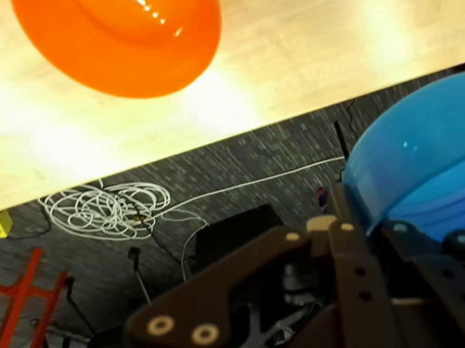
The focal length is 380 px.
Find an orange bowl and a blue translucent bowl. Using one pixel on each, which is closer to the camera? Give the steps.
Orange bowl: pixel (125, 34), depth ≈ 28.1 cm
Blue translucent bowl: pixel (456, 136), depth ≈ 12.0 cm
Comparison: 12.0 < 28.1
Closer to the camera: blue translucent bowl
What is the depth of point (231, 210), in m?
2.290
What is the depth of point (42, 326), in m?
2.357
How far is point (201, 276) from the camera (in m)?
0.099
